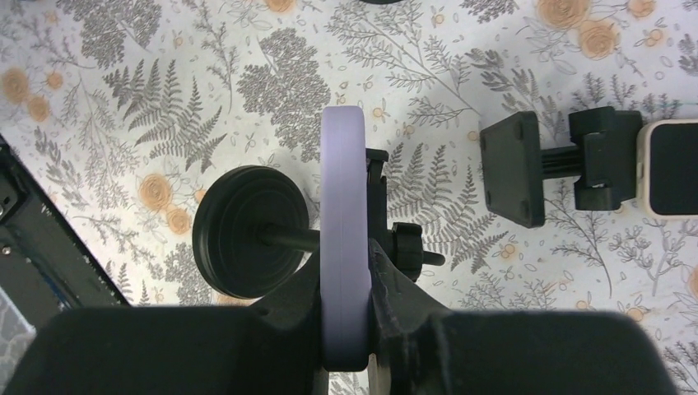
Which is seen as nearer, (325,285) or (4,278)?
(325,285)

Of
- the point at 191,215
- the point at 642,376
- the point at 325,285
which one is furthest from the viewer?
the point at 191,215

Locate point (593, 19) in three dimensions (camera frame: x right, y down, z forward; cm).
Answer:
(19.8, -15.0, 29.0)

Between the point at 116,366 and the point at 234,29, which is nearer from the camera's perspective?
the point at 116,366

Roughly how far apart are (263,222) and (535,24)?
0.926 feet

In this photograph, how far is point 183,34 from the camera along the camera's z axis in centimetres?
36.0

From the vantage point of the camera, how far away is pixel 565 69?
29.7 cm

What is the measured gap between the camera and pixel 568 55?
0.295m

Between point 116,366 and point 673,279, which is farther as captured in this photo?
point 673,279

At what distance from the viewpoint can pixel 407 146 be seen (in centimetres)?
32.7

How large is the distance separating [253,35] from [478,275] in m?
0.313

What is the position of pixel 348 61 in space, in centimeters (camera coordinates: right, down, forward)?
(-0.4, -13.1, 33.1)

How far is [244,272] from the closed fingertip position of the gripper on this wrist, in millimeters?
161

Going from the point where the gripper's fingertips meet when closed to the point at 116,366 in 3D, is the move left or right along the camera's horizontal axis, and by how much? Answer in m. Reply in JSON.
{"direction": "left", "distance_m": 0.020}

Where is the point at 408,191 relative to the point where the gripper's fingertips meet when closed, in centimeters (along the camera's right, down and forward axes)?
(5.3, -2.8, 18.1)

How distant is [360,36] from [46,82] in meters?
0.360

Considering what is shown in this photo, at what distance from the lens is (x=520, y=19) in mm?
300

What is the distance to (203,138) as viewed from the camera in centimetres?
36.5

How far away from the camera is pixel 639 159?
0.270m

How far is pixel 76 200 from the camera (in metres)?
0.402

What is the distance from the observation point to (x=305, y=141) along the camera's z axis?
34.5 cm

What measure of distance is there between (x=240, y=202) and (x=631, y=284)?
334 mm

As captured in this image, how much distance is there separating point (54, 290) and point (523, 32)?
565 millimetres

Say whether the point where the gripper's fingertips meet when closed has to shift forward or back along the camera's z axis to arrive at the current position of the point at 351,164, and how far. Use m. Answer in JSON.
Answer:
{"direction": "back", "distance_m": 0.057}

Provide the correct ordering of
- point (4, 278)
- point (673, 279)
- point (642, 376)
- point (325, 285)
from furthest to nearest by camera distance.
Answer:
point (4, 278) > point (673, 279) > point (325, 285) > point (642, 376)

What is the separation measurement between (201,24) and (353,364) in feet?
1.242

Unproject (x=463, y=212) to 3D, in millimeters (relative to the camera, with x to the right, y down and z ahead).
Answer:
(100, 10, 323)
